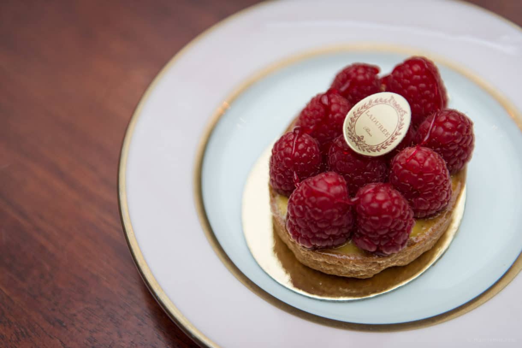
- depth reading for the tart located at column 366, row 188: 233 mm.
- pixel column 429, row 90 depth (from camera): 253 mm.
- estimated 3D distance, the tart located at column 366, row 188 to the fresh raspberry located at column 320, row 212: 17 mm.
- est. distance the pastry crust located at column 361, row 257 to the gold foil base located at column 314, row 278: 22 mm.
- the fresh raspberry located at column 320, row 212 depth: 229 mm.
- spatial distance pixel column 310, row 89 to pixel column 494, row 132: 78 mm.
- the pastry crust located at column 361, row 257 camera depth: 245 mm.
